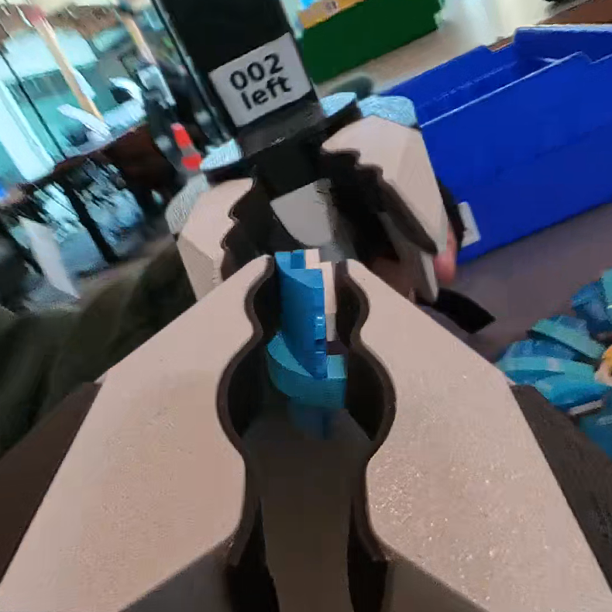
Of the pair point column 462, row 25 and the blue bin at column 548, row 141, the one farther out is point column 462, row 25.
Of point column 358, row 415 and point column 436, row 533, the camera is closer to point column 436, row 533.
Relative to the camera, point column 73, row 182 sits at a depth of 4.694 metres.
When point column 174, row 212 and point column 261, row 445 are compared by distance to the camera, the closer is point column 174, row 212.
